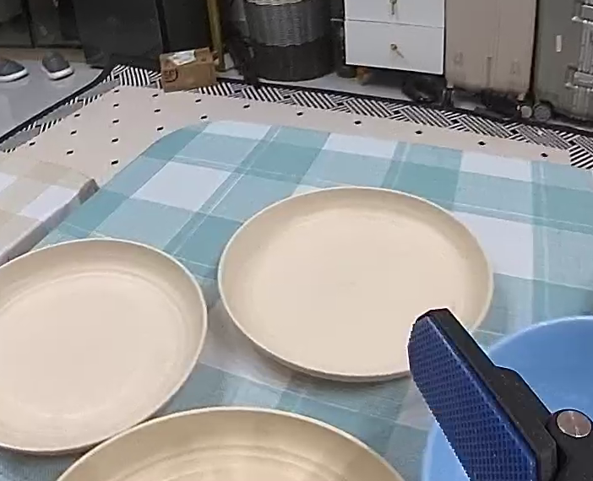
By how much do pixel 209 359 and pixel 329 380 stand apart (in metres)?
0.09

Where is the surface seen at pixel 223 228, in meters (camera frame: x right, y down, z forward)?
(-0.069, -0.012, 0.493)

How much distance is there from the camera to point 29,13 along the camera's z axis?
8.140ft

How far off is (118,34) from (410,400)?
2.34 meters

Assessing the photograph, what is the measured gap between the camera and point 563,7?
145.4 cm

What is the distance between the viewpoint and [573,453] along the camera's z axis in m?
0.07

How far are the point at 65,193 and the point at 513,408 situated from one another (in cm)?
74.3

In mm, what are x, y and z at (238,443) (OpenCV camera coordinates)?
(-31, 126, 302)

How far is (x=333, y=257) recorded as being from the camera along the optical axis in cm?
45.5

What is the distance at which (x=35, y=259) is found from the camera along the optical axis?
0.42 meters

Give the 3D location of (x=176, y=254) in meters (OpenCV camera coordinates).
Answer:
(-0.107, 0.013, 0.461)

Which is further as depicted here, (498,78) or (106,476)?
(498,78)

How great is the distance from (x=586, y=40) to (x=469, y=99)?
0.52m

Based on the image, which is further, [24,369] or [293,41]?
[293,41]

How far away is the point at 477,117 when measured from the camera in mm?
1768

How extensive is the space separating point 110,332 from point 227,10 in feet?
6.70

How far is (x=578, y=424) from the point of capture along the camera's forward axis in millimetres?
77

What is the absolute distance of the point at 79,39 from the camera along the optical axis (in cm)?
237.3

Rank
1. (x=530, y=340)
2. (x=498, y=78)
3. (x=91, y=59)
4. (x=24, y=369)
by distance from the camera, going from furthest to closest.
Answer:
(x=91, y=59) > (x=498, y=78) > (x=24, y=369) > (x=530, y=340)

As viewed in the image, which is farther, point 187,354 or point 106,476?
point 187,354

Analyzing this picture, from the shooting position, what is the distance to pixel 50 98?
6.879ft

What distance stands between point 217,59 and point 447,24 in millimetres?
1048

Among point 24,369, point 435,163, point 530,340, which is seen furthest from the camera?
point 435,163
